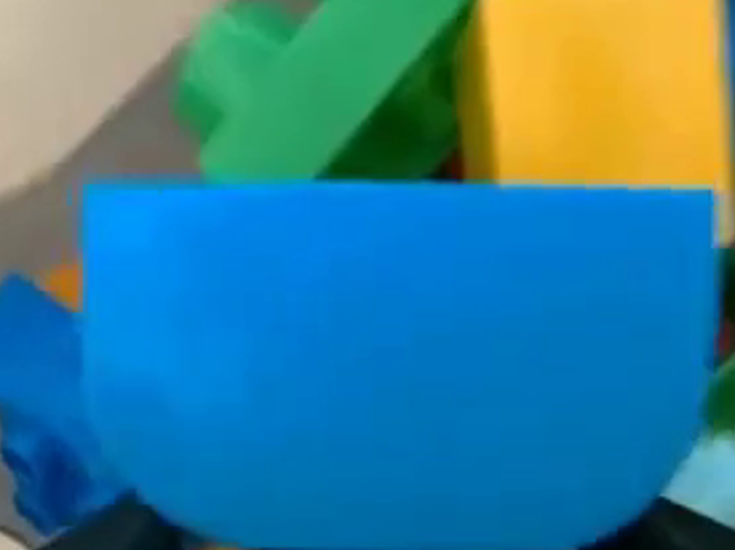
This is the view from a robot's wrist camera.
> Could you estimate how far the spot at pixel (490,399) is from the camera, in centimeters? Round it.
8 cm
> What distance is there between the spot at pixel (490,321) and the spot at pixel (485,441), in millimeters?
11 mm
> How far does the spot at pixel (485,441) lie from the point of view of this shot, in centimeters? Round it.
8 cm
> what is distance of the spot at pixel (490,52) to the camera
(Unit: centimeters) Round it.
12 cm
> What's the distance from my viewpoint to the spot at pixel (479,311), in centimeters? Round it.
8 cm
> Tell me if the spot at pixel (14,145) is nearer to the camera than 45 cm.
yep
